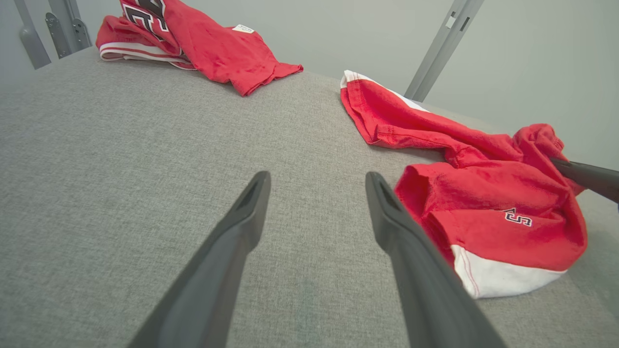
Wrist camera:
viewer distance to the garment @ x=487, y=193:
21.4 centimetres
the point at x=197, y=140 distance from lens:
21.3 centimetres
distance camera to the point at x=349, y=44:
63.9 centimetres
